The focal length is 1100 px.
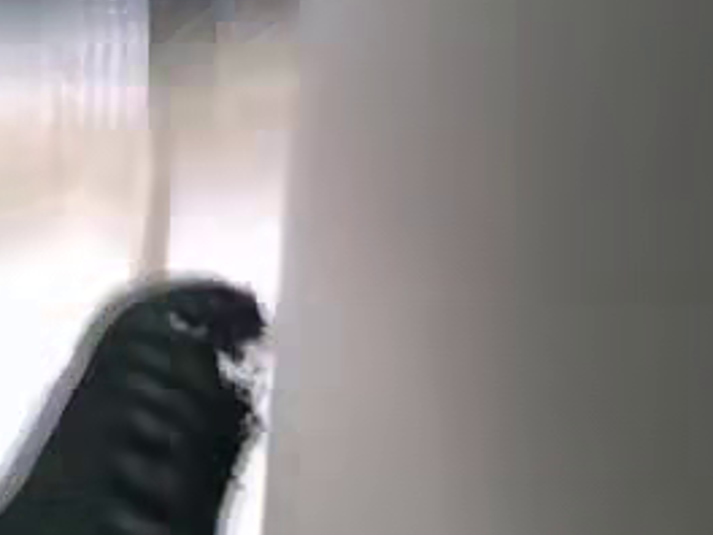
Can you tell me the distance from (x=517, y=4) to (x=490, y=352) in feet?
0.06

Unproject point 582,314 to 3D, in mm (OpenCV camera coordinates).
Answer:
(11, 2, 55)

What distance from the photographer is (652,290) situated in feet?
0.18

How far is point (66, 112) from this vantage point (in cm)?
34.8

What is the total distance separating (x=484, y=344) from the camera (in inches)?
2.35

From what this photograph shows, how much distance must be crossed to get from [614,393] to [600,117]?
0.01 m

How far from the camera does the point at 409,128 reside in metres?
0.06

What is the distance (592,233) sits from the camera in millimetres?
53

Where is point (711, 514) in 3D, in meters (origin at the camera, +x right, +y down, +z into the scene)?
(0.019, 0.013, 0.059)

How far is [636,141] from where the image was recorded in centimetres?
5.2

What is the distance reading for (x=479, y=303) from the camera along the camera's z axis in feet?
0.20

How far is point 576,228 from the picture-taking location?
0.05 meters

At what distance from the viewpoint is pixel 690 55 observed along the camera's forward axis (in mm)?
51

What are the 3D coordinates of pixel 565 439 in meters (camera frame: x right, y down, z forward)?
(0.011, 0.009, 0.059)
